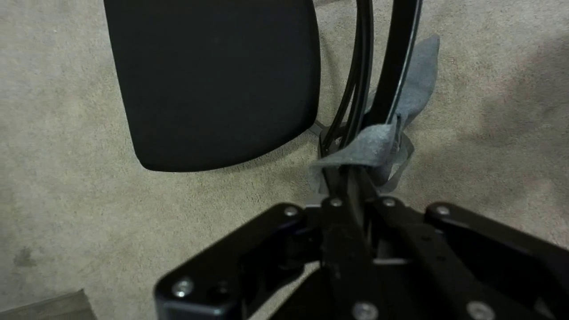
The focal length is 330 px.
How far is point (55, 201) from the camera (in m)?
1.462
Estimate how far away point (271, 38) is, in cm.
59.9
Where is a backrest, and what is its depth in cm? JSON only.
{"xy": [218, 57], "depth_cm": 62.5}
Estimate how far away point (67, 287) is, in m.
1.572
